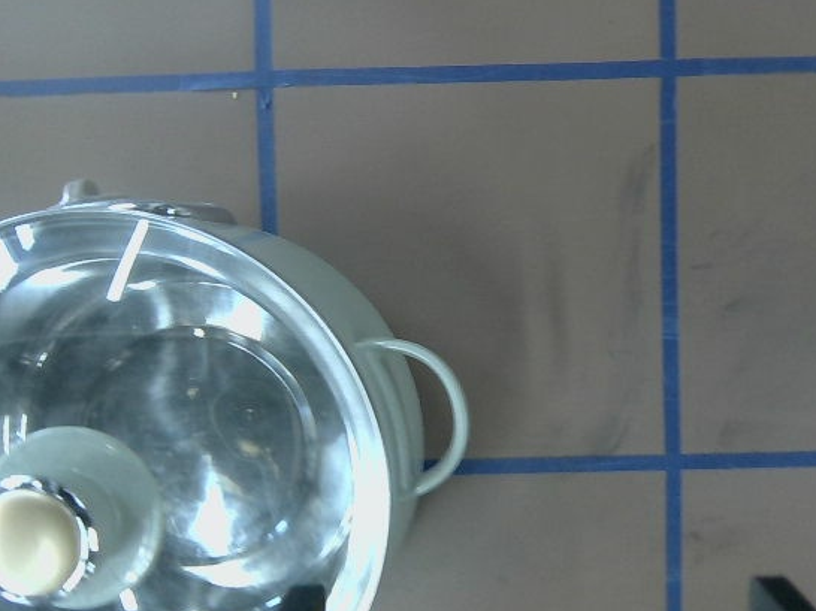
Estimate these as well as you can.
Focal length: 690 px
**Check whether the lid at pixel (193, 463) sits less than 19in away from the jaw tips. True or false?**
True

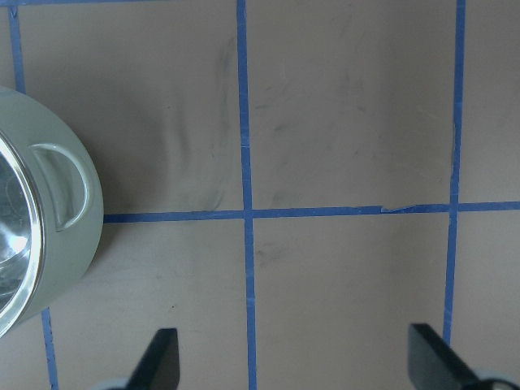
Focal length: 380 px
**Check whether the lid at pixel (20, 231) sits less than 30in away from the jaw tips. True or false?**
True

